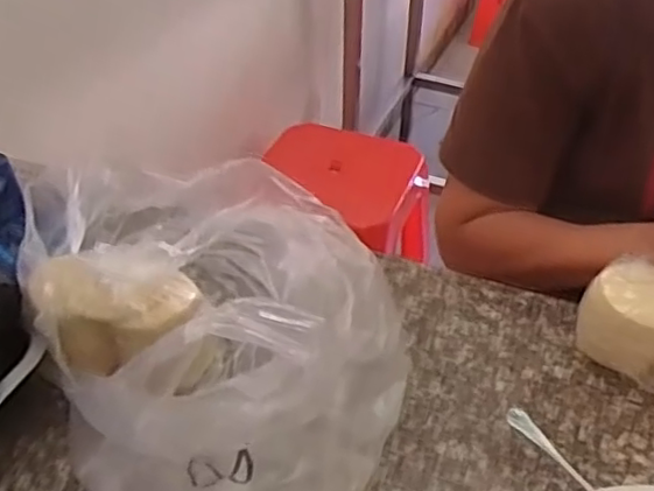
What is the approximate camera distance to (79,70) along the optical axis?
1.055 meters

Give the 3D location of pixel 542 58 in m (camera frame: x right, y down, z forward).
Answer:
(0.193, -0.165, 0.636)

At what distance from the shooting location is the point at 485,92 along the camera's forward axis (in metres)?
0.681

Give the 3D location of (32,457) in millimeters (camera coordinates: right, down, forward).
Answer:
(-199, 145, 519)

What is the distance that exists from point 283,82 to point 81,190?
1.019 m

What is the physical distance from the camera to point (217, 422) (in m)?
0.427

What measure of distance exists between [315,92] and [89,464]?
1189 mm

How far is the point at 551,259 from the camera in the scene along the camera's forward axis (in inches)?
25.95

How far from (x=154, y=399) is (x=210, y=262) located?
27.8 cm

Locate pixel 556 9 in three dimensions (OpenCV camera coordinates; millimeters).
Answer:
(202, -206, 627)

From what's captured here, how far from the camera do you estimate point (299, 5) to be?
144.4 cm

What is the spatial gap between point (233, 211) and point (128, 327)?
121 millimetres

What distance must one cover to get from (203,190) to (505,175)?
0.298 metres

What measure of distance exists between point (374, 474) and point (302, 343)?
15.6cm

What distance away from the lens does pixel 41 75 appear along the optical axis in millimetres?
973

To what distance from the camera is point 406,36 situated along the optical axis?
191.6cm

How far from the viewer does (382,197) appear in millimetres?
1292

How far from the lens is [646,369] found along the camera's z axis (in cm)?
54.4
